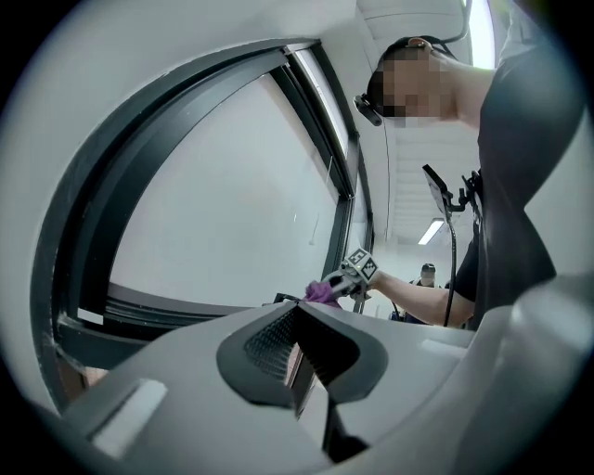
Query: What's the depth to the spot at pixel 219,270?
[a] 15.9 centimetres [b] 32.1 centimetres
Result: b
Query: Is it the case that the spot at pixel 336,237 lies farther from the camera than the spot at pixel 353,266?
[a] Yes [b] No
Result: a
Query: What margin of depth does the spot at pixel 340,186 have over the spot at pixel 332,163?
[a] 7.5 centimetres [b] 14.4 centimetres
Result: b
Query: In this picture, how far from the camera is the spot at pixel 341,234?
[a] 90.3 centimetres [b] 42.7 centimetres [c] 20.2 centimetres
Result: a
